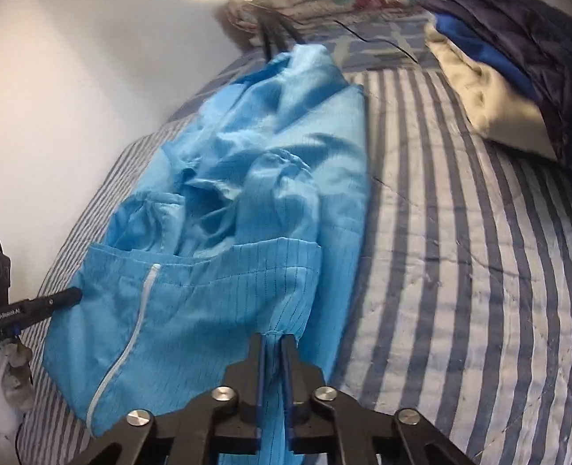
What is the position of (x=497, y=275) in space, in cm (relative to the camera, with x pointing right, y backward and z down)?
(11.4, -11.4, 1.9)

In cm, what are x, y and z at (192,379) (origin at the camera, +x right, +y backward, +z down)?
(-5.2, -13.1, 8.1)

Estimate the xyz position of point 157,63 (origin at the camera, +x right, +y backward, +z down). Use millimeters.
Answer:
(-367, -642, -518)

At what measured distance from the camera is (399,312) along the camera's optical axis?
12.7 cm

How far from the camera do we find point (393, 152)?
0.631ft

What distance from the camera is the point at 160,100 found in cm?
67.3

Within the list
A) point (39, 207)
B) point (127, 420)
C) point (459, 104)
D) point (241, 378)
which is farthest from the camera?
point (39, 207)

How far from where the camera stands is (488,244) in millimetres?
125

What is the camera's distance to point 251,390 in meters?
0.07

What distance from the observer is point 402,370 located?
0.11 metres

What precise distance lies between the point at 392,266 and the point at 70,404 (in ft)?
0.94

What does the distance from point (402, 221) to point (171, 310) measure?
159 mm

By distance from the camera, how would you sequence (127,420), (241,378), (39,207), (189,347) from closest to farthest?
(127,420), (241,378), (189,347), (39,207)

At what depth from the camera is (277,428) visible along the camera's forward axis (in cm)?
9.6

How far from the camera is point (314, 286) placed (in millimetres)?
135

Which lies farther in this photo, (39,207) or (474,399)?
(39,207)

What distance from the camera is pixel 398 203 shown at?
0.17 metres

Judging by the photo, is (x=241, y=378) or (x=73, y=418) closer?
(x=241, y=378)

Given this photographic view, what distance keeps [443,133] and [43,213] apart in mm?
666

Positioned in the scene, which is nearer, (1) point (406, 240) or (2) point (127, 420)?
(2) point (127, 420)

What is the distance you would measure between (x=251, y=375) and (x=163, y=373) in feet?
0.32

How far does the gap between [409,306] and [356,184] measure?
82mm
